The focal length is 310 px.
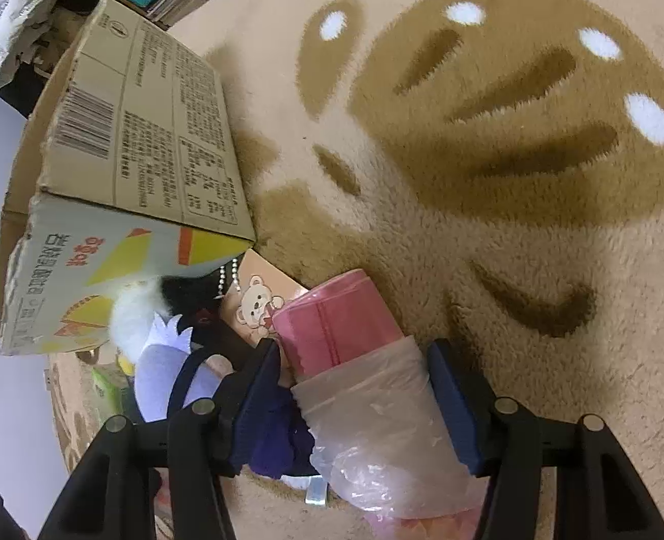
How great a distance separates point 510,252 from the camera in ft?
0.332

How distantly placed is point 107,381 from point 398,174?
0.787ft

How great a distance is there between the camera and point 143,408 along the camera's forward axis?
121mm

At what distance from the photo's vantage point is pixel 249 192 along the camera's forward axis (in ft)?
0.527

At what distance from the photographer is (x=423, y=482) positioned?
8.7 cm

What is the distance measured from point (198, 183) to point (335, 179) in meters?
0.062

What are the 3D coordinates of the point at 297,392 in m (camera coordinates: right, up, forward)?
(-0.013, -0.044, 0.107)

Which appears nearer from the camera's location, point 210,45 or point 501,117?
point 501,117

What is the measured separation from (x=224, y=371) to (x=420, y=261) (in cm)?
9.4

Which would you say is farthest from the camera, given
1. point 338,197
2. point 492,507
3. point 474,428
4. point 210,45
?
point 210,45

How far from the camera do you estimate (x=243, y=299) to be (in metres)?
0.154

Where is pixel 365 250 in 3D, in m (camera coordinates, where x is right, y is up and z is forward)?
(0.014, 0.008, 0.128)

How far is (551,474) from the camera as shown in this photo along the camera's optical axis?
84mm

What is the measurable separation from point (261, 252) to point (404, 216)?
0.236 feet

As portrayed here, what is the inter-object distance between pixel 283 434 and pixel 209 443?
0.052 metres

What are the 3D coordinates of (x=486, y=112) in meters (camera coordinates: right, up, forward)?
(0.064, 0.066, 0.107)

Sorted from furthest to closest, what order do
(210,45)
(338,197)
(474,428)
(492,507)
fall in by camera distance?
(210,45)
(338,197)
(474,428)
(492,507)

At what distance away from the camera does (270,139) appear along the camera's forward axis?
158mm

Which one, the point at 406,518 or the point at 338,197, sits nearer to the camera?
the point at 406,518

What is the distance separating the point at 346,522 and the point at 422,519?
5.8cm

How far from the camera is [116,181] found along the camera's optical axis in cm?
8.5

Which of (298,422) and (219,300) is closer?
(298,422)

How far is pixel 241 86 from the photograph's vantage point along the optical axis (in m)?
0.178
